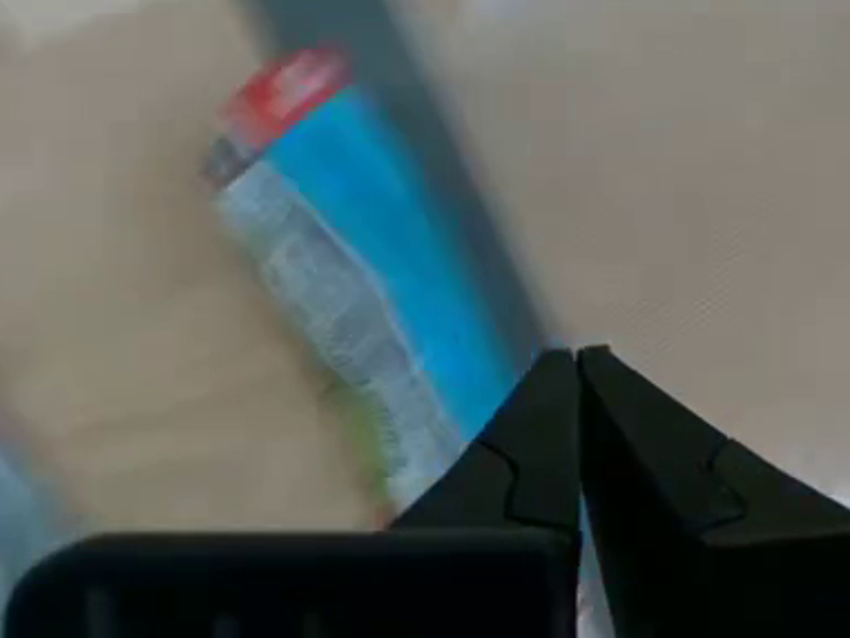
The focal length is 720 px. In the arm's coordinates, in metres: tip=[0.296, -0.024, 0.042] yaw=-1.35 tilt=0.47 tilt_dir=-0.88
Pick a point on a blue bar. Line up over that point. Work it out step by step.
Blue bar: at (349, 271)
Going straight down, the gripper lands at: (477, 317)
Gap right in the picture ≈ -0.026 m
Gap up in the picture ≈ 0.012 m
Picture right, in the arm's axes = (cos(yaw), sin(yaw)) = (cos(-1.35), sin(-1.35)) = (0.219, -0.976)
Picture up, in the arm's axes = (-sin(yaw), cos(yaw)) = (0.976, 0.219)
Move = gap right · picture right + gap up · picture up = -0.026 · (0.219, -0.976) + 0.012 · (0.976, 0.219) = (0.006, 0.028) m
Goal = tip + move = (0.296, -0.024) + (0.006, 0.028) = (0.302, 0.004) m
Distance to move = √(0.006² + 0.028²) = 0.029 m
Lined up to begin with (within 0.02 m)? 0.029 ≥ 0.02, so no
